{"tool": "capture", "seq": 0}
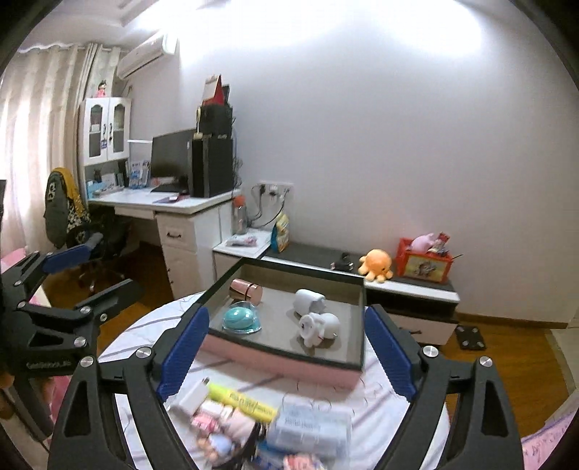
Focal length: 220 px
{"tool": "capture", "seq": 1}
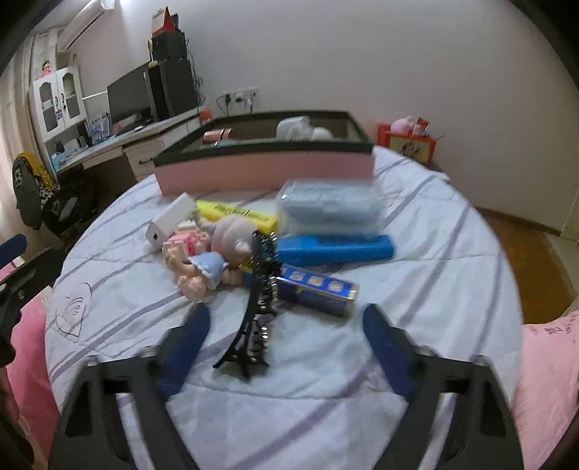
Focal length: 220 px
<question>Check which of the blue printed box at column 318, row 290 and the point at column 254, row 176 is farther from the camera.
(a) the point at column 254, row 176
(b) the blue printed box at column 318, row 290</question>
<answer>a</answer>
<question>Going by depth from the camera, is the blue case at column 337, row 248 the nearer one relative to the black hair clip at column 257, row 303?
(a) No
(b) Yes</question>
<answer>a</answer>
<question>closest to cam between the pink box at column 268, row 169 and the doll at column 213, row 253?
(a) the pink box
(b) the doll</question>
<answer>b</answer>
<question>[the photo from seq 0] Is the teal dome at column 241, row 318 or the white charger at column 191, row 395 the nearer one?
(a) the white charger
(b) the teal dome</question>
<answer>a</answer>
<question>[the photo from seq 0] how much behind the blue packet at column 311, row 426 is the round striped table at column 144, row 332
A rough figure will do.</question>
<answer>5 inches</answer>
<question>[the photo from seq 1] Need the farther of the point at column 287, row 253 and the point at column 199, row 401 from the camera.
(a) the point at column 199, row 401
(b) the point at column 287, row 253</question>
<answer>b</answer>
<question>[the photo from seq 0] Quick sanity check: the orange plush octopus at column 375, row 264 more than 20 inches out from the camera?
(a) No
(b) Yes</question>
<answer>b</answer>
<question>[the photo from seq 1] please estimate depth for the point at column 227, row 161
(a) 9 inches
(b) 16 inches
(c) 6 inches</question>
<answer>a</answer>
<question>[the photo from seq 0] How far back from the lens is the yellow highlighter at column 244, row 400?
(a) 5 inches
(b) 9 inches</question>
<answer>b</answer>
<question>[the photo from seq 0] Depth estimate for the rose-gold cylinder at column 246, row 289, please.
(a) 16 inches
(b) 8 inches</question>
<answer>a</answer>
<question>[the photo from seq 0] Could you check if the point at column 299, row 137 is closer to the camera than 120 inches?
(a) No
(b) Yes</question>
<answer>b</answer>
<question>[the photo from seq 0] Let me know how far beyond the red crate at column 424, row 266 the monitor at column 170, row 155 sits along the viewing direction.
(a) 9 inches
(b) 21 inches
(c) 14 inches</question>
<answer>c</answer>
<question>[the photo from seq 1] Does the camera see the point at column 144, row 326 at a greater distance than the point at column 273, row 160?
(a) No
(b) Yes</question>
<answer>a</answer>
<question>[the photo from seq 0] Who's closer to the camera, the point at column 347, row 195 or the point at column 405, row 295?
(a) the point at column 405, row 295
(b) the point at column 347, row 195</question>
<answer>a</answer>
